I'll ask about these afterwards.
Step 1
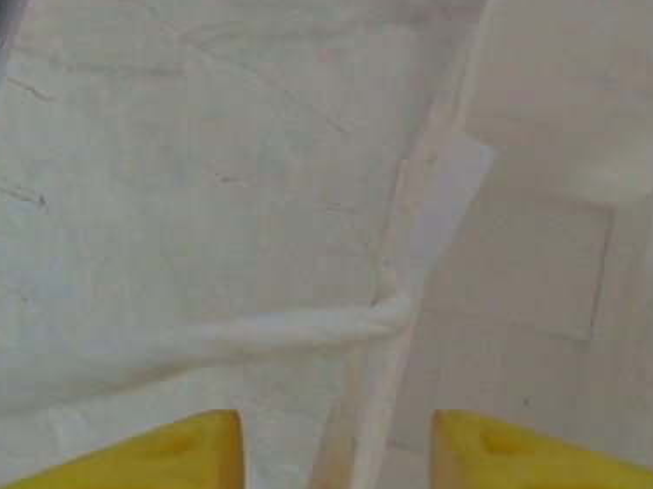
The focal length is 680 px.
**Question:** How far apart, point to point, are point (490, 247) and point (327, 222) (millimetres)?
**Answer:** Approx. 84 millimeters.

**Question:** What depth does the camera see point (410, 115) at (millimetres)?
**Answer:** Approx. 356 millimeters.

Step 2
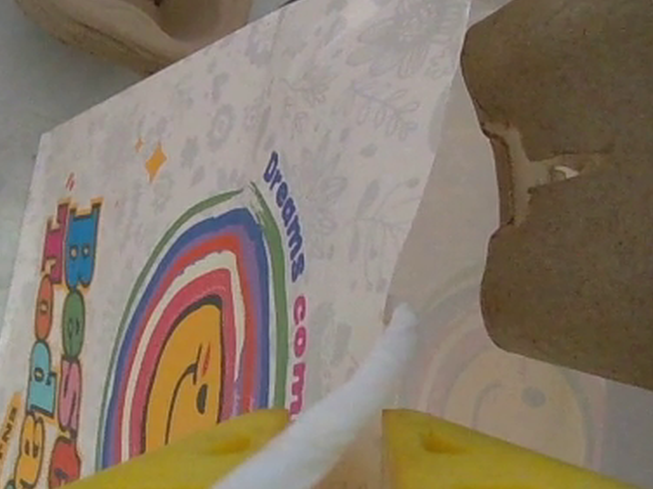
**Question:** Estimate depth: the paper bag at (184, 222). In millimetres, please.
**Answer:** Approx. 169 millimeters.

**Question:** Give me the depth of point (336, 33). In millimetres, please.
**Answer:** Approx. 131 millimeters.

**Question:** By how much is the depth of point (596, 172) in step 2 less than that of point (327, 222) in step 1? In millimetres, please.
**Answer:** 242 millimeters.

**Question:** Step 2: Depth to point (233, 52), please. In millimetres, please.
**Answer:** Approx. 167 millimeters.

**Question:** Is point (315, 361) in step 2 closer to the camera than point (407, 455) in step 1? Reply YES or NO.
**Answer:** YES.

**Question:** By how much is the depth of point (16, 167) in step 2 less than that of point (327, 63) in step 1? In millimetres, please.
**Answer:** 47 millimeters.

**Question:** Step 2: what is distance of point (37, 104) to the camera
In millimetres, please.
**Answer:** Approx. 317 millimeters.

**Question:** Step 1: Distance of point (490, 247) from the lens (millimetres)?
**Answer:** Approx. 349 millimeters.

